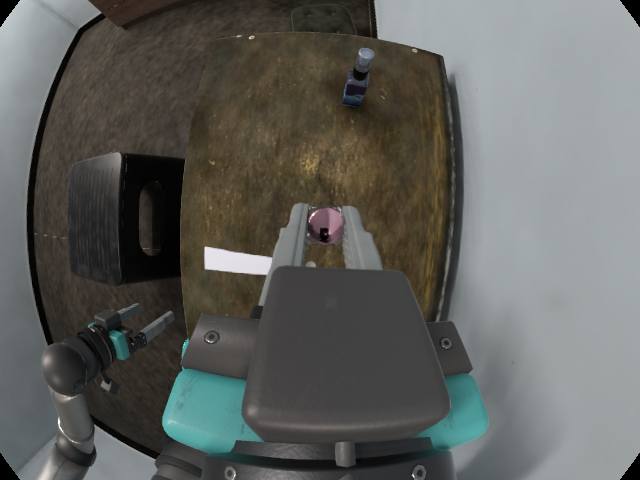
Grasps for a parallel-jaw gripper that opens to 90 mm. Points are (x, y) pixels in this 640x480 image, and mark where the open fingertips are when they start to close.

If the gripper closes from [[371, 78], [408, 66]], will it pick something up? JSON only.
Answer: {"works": false, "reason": "finger_hits_object"}

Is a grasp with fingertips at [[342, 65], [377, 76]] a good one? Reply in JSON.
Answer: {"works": true}

